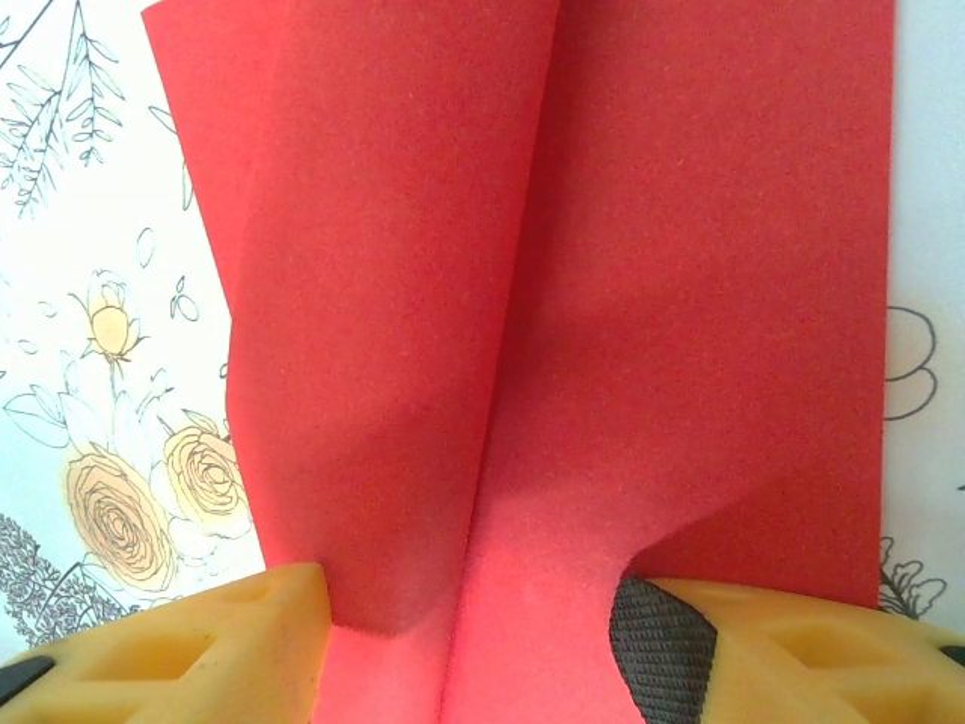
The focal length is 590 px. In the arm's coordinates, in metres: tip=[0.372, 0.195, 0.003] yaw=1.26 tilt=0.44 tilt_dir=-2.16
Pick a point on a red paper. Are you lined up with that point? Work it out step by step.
Red paper: pixel (694, 302)
Spot straight below the gripper: (494, 585)
Gap right in the image ≈ 0.026 m
Gap up in the image ≈ 0.049 m
Image right, in the arm's axes = (cos(yaw), sin(yaw)) = (cos(1.26), sin(1.26)) = (0.306, 0.952)
Image up, in the arm's axes = (-sin(yaw), cos(yaw)) = (-0.952, 0.306)
Move = gap right × image right + gap up × image up = 0.026 × (0.306, 0.952) + 0.049 × (-0.952, 0.306) = (-0.039, 0.040) m
Goal = tip + move = (0.372, 0.195) + (-0.039, 0.040) = (0.333, 0.235) m
Distance to move = √((-0.039)² + 0.040²) = 0.056 m
Lined up (within 0.02 m)? 0.056 ≥ 0.02, so no
